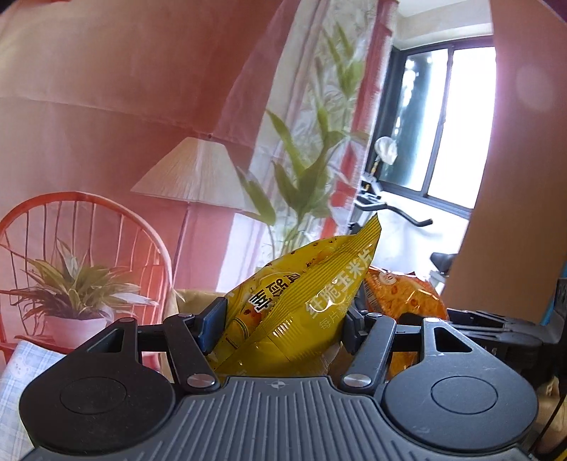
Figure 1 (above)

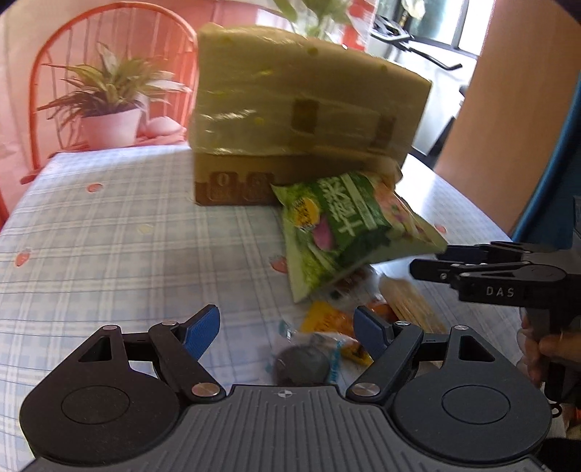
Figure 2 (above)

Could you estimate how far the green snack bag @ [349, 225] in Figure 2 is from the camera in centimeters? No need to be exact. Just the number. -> 25
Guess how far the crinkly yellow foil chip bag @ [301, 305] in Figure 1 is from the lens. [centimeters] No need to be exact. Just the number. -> 11
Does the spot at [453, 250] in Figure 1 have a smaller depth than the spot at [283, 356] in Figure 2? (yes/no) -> no
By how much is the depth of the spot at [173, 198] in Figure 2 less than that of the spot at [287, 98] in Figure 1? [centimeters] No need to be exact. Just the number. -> 18
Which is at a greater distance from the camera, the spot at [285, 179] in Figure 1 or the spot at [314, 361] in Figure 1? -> spot at [285, 179] in Figure 1
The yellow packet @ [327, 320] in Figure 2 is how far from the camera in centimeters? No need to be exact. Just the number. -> 24
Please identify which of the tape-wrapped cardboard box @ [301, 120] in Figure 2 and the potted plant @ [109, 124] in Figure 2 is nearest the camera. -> tape-wrapped cardboard box
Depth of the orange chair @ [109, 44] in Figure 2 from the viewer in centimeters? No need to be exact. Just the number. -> 34
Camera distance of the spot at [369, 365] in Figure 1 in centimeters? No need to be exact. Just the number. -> 7
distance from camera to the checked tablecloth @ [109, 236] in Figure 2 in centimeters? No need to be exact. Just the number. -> 27
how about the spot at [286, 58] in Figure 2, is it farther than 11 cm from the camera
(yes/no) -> yes
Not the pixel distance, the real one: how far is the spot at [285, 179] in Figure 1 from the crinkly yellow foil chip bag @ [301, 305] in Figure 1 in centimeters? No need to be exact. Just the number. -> 52
